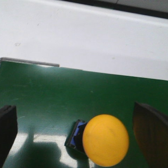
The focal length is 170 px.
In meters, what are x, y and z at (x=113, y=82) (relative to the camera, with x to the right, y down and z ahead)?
(0.040, -0.003, 0.235)

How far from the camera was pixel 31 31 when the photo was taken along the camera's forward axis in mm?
317

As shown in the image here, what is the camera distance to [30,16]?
32.8 cm

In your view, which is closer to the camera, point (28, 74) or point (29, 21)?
point (28, 74)

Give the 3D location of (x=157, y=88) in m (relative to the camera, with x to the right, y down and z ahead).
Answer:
(0.101, 0.005, 0.244)

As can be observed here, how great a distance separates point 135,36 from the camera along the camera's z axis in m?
0.356

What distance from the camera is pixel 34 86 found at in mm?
214

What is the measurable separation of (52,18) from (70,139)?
0.243 m

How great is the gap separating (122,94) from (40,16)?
225mm

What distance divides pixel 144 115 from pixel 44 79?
150mm

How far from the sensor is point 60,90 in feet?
0.718

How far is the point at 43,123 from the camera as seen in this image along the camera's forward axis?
0.203 m

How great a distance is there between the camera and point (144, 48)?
350 millimetres

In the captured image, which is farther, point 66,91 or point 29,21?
point 29,21

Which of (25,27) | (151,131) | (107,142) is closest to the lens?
(151,131)

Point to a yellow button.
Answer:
(105, 140)

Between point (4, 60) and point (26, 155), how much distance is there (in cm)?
11.9

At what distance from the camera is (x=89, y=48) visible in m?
0.327
